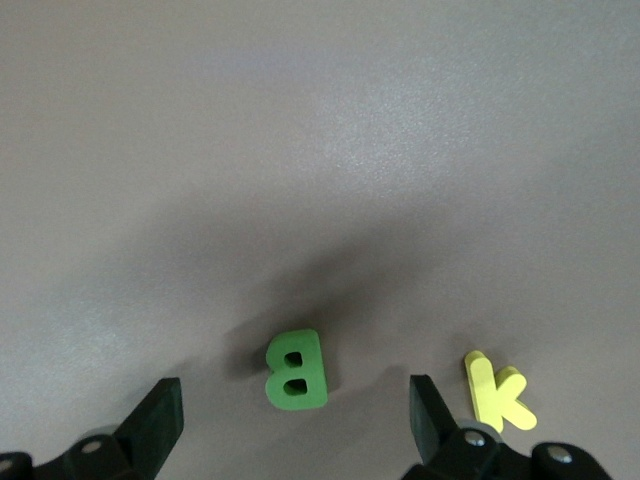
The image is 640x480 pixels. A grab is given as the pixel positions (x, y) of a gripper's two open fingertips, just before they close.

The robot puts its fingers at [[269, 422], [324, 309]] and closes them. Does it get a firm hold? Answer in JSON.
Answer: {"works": true}

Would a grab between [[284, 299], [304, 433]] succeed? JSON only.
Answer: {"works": true}

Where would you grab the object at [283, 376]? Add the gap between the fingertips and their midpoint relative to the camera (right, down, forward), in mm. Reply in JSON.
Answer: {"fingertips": [[239, 370], [353, 363]], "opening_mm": 48, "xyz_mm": [-11, 53, 162]}

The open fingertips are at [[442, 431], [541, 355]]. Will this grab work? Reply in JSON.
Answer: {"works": true}

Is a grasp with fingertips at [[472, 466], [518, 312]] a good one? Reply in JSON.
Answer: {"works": true}

